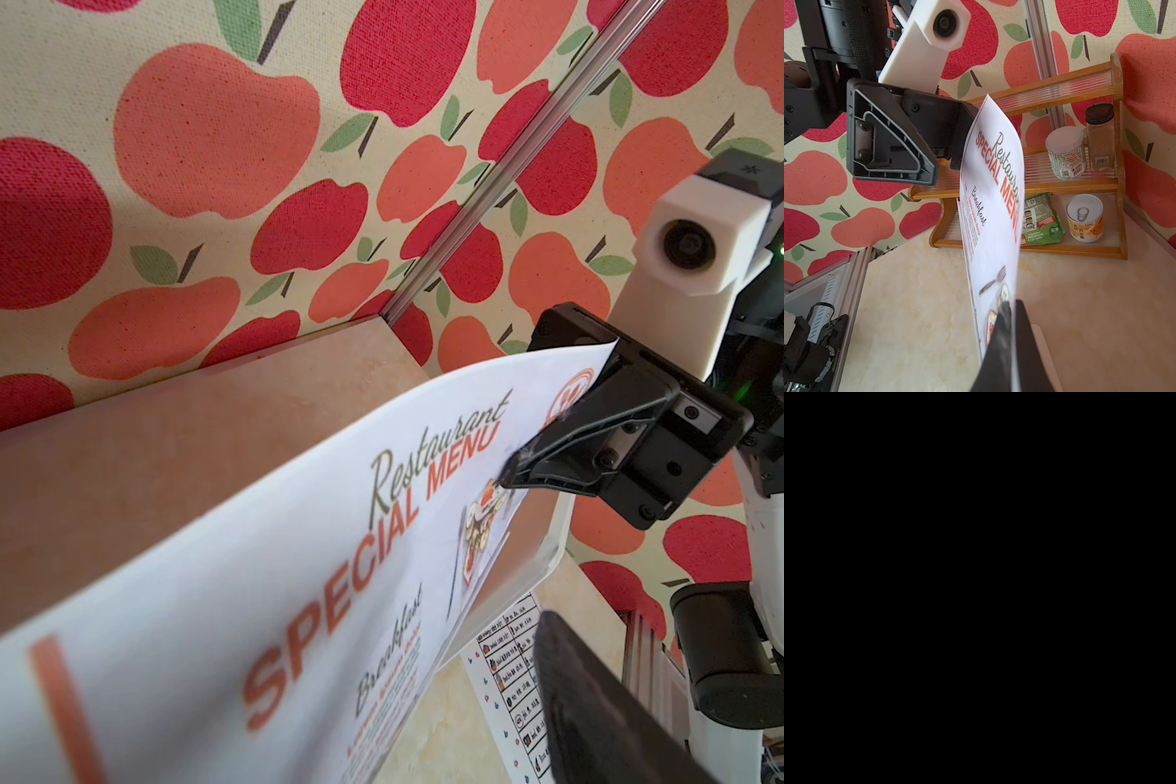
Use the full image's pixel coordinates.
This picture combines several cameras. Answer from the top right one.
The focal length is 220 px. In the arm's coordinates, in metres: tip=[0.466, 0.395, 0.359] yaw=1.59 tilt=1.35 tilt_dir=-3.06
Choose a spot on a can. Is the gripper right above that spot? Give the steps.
Can: at (1084, 217)
Where the gripper would land: (1010, 314)
Gap right in the picture ~ 0.080 m
Gap up in the picture ~ 0.269 m
Picture right, in the arm's axes = (cos(yaw), sin(yaw)) = (cos(1.59), sin(1.59)) = (-0.019, 1.000)
Picture up, in the arm's axes = (-sin(yaw), cos(yaw)) = (-1.000, -0.019)
Move = gap right * picture right + gap up * picture up = 0.080 * (-0.019, 1.000) + 0.269 * (-1.000, -0.019) = (-0.271, 0.075) m
Goal = tip + move = (0.466, 0.395) + (-0.271, 0.075) = (0.195, 0.470) m
Distance to move = sqrt((-0.271)**2 + 0.075**2) = 0.281 m
Lined up (within 0.02 m)? 0.281 >= 0.02, so no
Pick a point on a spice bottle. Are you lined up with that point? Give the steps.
Spice bottle: at (1099, 142)
Where the gripper would land: (1010, 314)
Gap right in the picture ~ 0.122 m
Gap up in the picture ~ 0.293 m
Picture right, in the arm's axes = (cos(yaw), sin(yaw)) = (cos(1.59), sin(1.59)) = (-0.019, 1.000)
Picture up, in the arm's axes = (-sin(yaw), cos(yaw)) = (-1.000, -0.019)
Move = gap right * picture right + gap up * picture up = 0.122 * (-0.019, 1.000) + 0.293 * (-1.000, -0.019) = (-0.295, 0.116) m
Goal = tip + move = (0.466, 0.395) + (-0.295, 0.116) = (0.171, 0.511) m
Distance to move = sqrt((-0.295)**2 + 0.116**2) = 0.317 m
Lined up (within 0.02 m)? 0.317 >= 0.02, so no
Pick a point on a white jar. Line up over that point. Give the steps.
White jar: at (1065, 153)
Where the gripper would land: (1010, 314)
Gap right in the picture ~ 0.065 m
Gap up in the picture ~ 0.289 m
Picture right, in the arm's axes = (cos(yaw), sin(yaw)) = (cos(1.59), sin(1.59)) = (-0.019, 1.000)
Picture up, in the arm's axes = (-sin(yaw), cos(yaw)) = (-1.000, -0.019)
Move = gap right * picture right + gap up * picture up = 0.065 * (-0.019, 1.000) + 0.289 * (-1.000, -0.019) = (-0.290, 0.060) m
Goal = tip + move = (0.466, 0.395) + (-0.290, 0.060) = (0.176, 0.455) m
Distance to move = sqrt((-0.290)**2 + 0.060**2) = 0.296 m
Already lined up (within 0.02 m)? 0.296 >= 0.02, so no
